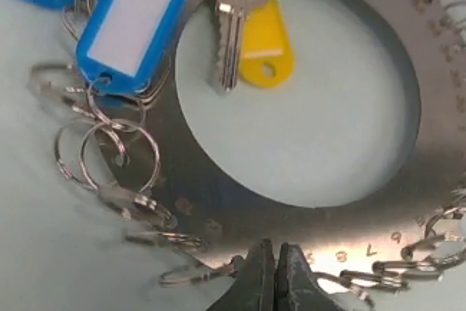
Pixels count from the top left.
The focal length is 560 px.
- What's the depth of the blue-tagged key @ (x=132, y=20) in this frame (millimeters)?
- Depth: 173 millimeters.
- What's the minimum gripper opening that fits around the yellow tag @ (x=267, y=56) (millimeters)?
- The yellow tag @ (x=267, y=56): about 16 millimeters.
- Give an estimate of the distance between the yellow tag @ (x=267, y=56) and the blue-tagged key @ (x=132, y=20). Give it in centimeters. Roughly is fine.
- It's about 5 centimeters.
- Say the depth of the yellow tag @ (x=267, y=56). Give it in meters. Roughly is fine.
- Roughly 0.19 meters.
